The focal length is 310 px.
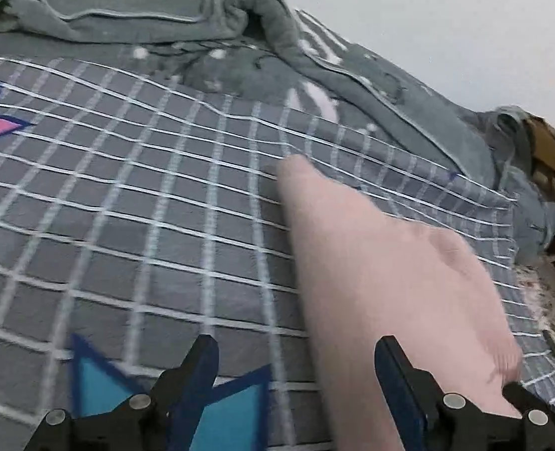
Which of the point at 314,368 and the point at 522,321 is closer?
the point at 314,368

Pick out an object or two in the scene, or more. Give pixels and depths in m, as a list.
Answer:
- crumpled grey-green quilt (152, 21): 0.346 m

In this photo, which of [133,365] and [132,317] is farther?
[132,317]

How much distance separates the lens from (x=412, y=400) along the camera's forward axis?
6.8 centimetres

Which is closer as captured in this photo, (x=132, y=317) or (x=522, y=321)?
(x=132, y=317)

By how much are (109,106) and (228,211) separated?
21.3 cm

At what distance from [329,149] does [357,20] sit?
0.512 metres

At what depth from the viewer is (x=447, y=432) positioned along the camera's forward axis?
5.6 cm

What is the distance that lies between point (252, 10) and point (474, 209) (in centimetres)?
52.0

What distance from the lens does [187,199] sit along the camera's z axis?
258 millimetres

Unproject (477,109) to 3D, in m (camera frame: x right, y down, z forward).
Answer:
(0.637, -0.403, 0.801)

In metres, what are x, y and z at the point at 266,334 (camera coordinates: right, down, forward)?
(-0.007, 0.067, 0.184)

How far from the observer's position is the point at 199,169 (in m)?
0.300

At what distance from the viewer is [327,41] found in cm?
51.5

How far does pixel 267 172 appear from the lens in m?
0.343

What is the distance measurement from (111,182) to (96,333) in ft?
0.471

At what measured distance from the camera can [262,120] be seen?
41.5 centimetres

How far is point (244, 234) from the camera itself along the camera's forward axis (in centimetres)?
25.4
